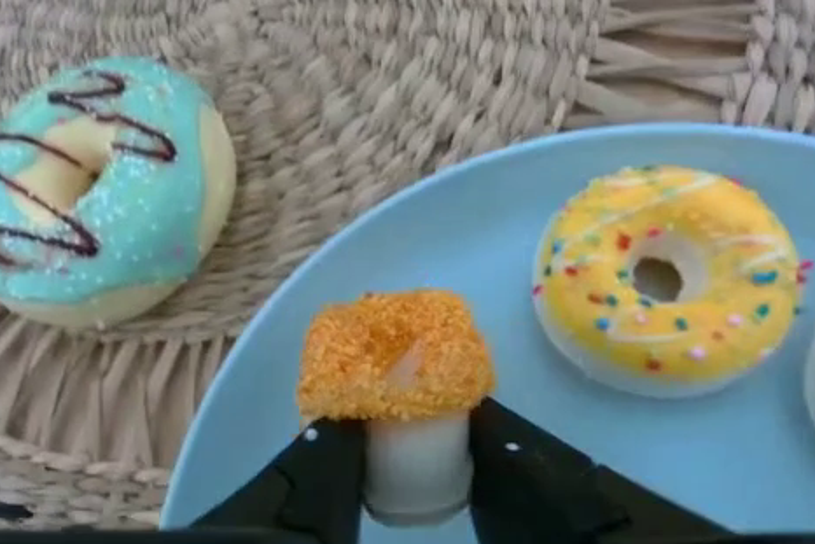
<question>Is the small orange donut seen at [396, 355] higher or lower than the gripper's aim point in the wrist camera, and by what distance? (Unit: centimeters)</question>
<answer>1.5 up</answer>
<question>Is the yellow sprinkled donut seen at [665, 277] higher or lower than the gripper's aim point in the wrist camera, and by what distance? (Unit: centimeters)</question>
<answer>2.6 up</answer>
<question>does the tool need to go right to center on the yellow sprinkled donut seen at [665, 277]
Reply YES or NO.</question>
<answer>YES.</answer>
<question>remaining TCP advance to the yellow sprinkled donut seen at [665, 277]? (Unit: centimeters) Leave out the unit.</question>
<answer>1.0</answer>
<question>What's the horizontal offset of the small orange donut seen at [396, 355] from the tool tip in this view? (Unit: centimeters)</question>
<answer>0.5 to the left</answer>
